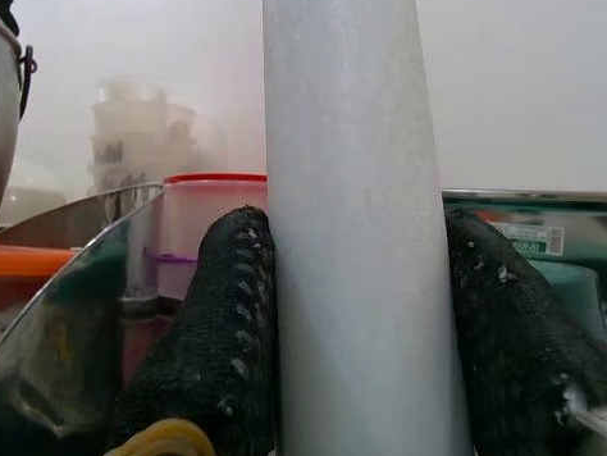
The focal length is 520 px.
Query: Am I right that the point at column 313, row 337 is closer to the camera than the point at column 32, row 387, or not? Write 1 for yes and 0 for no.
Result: 1
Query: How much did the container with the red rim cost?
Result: The photo can't show that.
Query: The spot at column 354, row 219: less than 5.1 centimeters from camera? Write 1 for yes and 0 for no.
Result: 0
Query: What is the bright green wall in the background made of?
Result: The wall in the background is whitish, not bright green, and its material can't be told for sure.
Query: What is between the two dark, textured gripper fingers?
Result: A long, pale cylindrical object is between the two fingers.
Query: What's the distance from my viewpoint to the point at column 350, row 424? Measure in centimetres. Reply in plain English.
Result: I'd estimate 7.4 centimeters.
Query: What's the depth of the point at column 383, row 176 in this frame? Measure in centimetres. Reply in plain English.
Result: That's 8.0 centimeters.
